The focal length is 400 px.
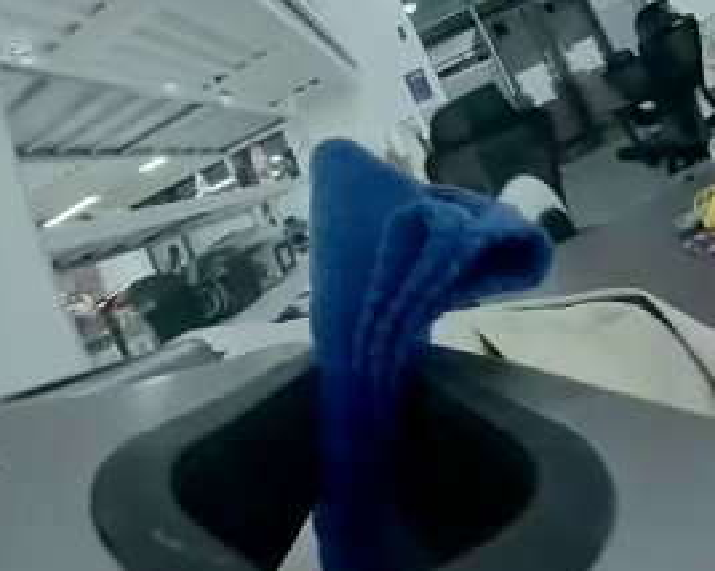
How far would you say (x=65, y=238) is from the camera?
73.5 cm

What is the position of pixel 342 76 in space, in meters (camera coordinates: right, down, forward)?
(-0.194, -2.582, 4.539)

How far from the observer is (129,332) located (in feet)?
3.07

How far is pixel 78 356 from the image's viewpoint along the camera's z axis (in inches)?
24.86

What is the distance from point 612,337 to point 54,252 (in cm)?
91.4

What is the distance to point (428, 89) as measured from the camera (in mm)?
4950

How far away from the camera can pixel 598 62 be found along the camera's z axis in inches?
177.73

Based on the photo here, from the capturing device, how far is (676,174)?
1915mm

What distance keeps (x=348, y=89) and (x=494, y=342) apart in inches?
221.74

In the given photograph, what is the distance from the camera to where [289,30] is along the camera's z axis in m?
2.73

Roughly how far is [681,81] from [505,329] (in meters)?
2.10

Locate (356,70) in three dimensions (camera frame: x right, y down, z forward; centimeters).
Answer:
(-2.3, -288.2, 491.4)

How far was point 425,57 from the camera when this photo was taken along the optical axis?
4812 millimetres

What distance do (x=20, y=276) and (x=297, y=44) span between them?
328.6 centimetres

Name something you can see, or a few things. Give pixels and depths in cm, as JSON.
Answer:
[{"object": "backpack", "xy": [686, 366], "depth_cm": 21.5}, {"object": "cloth", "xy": [393, 286], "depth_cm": 9.3}]

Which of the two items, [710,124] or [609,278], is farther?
[710,124]

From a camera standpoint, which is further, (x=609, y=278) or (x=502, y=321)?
(x=609, y=278)

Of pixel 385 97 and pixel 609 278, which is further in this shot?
pixel 385 97
